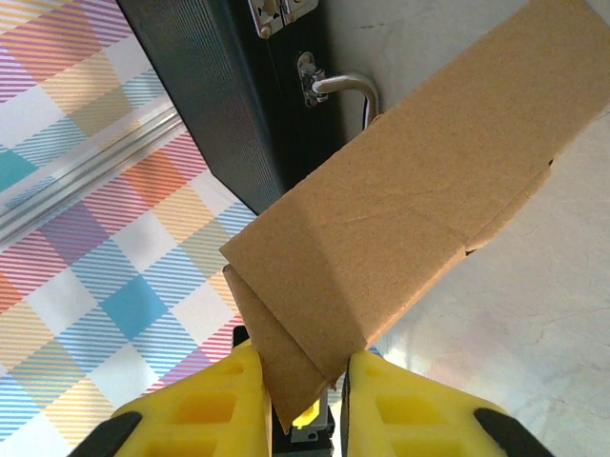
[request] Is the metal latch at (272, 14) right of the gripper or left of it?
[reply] left
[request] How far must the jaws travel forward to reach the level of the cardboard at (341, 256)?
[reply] 15 mm
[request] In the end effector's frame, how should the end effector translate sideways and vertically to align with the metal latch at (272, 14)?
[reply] 17 mm to the left and 87 mm up
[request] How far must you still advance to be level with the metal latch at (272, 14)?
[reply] 147 mm
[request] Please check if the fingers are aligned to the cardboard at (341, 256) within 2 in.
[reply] yes
